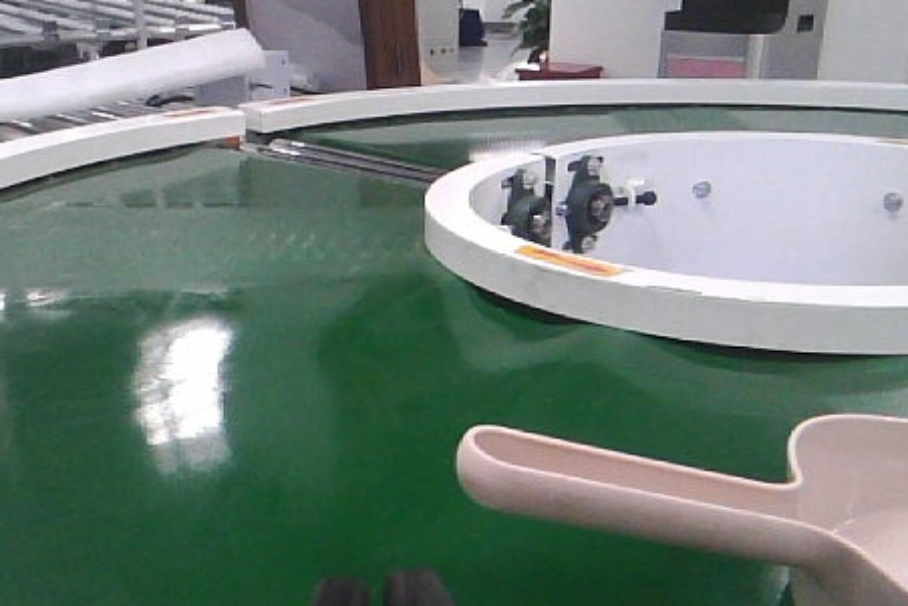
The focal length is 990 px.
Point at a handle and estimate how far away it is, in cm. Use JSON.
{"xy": [516, 472], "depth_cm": 30.6}
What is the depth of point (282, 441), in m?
0.53
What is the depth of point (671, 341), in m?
0.65
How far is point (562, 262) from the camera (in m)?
0.69
